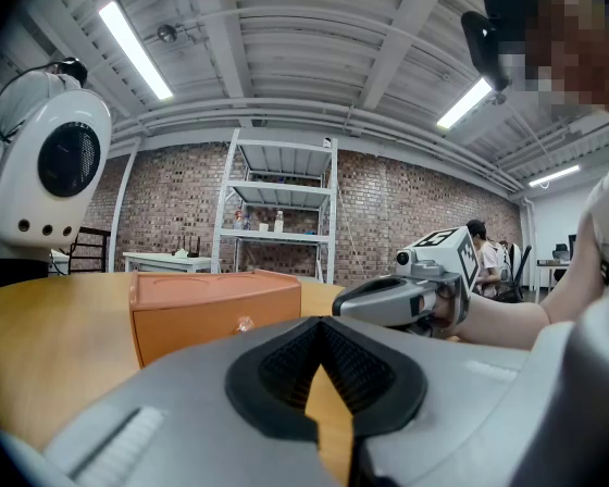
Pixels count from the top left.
Operator: depth from camera for point (221, 302)
Options: 0.13 metres | 0.19 metres | 0.39 metres | 0.27 metres
Robot: 0.19 metres
Operator: Check which of point (387, 256) and point (243, 101) is farther from the camera.
Options: point (387, 256) | point (243, 101)
Robot: point (387, 256)
Operator: What is the depth value of point (287, 254)?
Options: 1.91 metres | 0.99 metres
Robot: 1.91 metres
Operator: For this image, determine the depth of point (377, 175).
Options: 0.98 metres | 2.15 metres | 1.45 metres
Robot: 2.15 metres
Operator: please estimate depth for point (172, 157)
Options: 6.68 metres | 1.90 metres | 3.57 metres
Robot: 1.90 metres
Operator: Report the point-to-point distance between point (387, 256) and point (347, 215).
Options: 0.79 metres | 0.21 metres | 0.11 metres | 0.41 metres
Robot: 0.79 metres
Operator: For this image, determine the depth of point (347, 215).
Options: 2.08 metres | 2.97 metres
Robot: 2.08 metres
